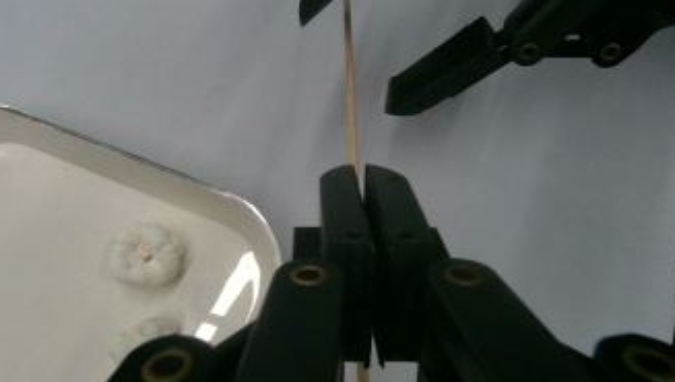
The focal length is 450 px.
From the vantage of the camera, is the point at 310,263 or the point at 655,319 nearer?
the point at 310,263

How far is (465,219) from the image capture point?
0.17 m

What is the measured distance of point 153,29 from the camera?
0.20 meters

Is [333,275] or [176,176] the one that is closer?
[333,275]

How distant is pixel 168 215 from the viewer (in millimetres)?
165

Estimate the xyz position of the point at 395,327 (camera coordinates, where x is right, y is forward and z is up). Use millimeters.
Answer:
(10, 78, -23)

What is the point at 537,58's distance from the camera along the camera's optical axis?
13.6cm

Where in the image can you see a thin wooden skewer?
(351, 112)

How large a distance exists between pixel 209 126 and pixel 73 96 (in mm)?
62

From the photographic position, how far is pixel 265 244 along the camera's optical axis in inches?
6.07

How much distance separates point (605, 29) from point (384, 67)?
8.4 cm

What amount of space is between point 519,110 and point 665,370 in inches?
5.67

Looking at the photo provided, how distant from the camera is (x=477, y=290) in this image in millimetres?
68

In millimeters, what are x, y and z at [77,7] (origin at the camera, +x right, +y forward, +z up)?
(-122, 200, 86)

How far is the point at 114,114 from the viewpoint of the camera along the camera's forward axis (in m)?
0.18

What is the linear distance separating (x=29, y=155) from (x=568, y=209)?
0.21m

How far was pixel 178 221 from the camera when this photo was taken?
165 mm

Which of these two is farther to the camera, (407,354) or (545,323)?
(545,323)
